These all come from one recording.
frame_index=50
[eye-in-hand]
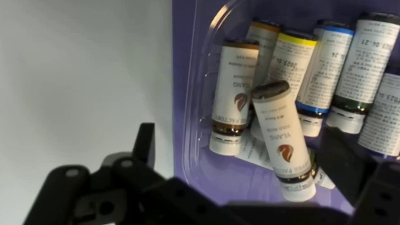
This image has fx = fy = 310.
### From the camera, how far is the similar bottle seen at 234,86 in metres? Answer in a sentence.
Relative to the camera, the similar bottle seen at 234,86 sits at a depth of 0.200 m.

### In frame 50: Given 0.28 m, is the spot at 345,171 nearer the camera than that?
yes

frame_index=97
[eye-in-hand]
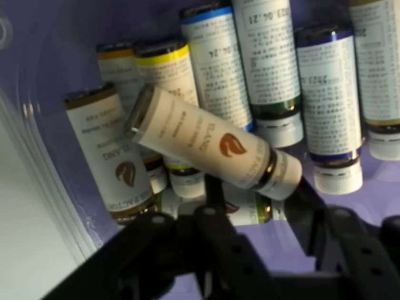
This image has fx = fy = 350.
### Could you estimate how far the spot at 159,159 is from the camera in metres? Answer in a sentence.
The spot at 159,159 has a depth from the camera of 0.172 m.

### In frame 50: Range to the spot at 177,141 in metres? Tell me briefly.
The scene depth at the spot at 177,141 is 0.269 m.

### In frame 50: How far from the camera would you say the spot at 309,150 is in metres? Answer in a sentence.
Seen from the camera, the spot at 309,150 lies at a depth of 0.225 m.

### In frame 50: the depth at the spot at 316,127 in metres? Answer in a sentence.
The photo places the spot at 316,127 at a depth of 0.219 m.

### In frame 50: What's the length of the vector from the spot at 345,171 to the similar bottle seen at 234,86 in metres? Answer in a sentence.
In the real scene, the spot at 345,171 and the similar bottle seen at 234,86 are separated by 0.084 m, point to point.

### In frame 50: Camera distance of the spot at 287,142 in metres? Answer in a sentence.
Measured from the camera, the spot at 287,142 is 0.193 m away.

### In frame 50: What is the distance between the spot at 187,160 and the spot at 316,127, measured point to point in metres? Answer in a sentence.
The distance from the spot at 187,160 to the spot at 316,127 is 0.105 m.

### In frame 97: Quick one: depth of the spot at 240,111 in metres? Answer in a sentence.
The spot at 240,111 appears at a camera distance of 0.163 m.

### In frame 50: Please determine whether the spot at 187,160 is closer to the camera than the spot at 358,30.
no

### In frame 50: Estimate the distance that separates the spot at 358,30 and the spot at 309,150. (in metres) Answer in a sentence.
The straight-line distance between the spot at 358,30 and the spot at 309,150 is 0.086 m.

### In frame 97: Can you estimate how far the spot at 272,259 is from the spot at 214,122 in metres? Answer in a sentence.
The 3D distance between the spot at 214,122 and the spot at 272,259 comes to 0.104 m.

